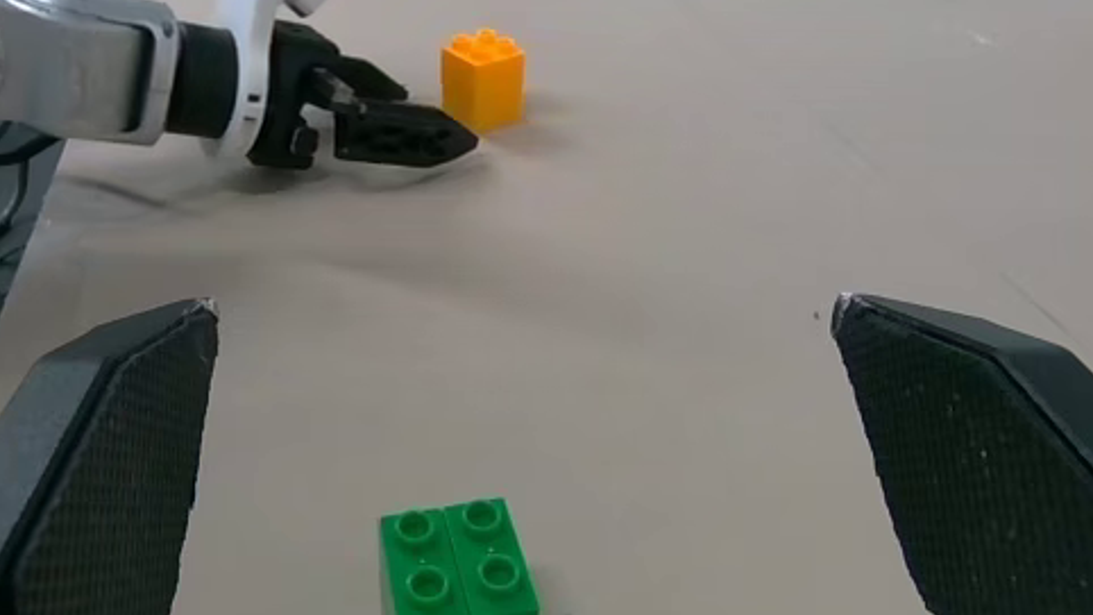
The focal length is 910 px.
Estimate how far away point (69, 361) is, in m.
0.077
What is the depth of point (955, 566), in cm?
7.8
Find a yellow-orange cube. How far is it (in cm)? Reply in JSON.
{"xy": [481, 76], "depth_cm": 44.1}
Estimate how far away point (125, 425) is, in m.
0.075
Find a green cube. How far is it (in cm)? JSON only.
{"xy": [459, 604], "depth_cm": 18.9}
